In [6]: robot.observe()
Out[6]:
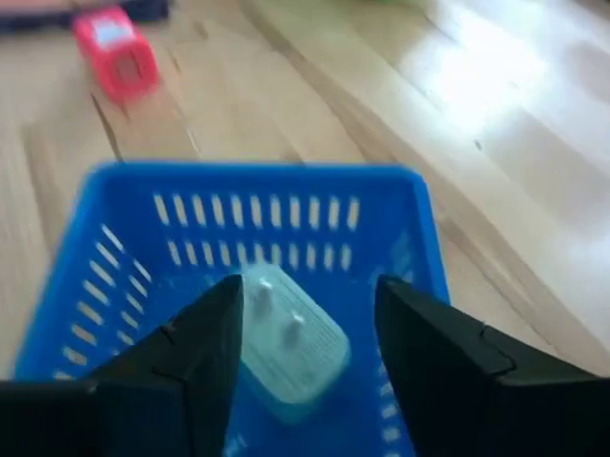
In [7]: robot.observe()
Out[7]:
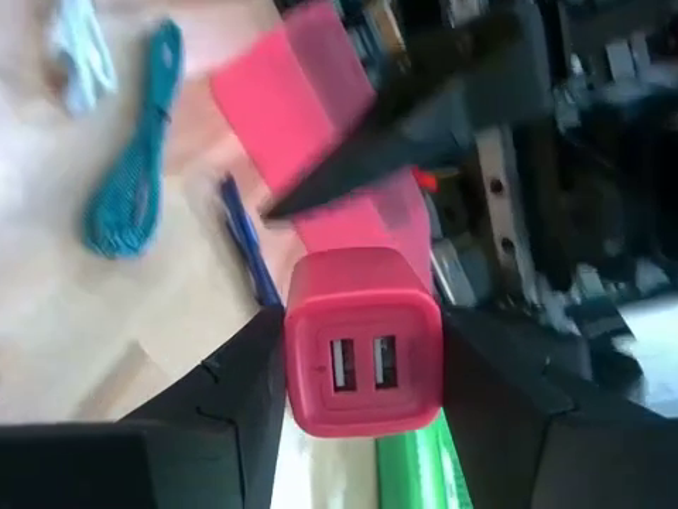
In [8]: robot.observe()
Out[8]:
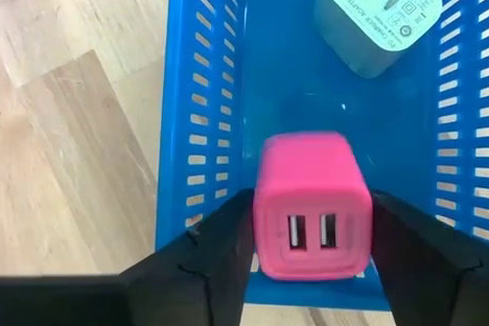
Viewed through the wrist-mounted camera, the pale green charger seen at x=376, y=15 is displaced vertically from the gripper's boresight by 5.7 cm up.
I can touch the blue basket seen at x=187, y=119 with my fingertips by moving 4.2 cm left, 2.5 cm up and 1.1 cm forward.
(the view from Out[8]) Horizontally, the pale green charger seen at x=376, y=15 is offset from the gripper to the right.
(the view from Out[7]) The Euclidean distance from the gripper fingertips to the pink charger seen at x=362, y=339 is 1.6 cm.
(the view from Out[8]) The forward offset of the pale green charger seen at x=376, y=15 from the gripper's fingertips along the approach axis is 3.0 cm.
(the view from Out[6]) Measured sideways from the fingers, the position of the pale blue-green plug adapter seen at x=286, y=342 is 0.8 cm left.
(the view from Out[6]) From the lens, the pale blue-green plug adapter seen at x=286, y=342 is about 12.3 cm away.
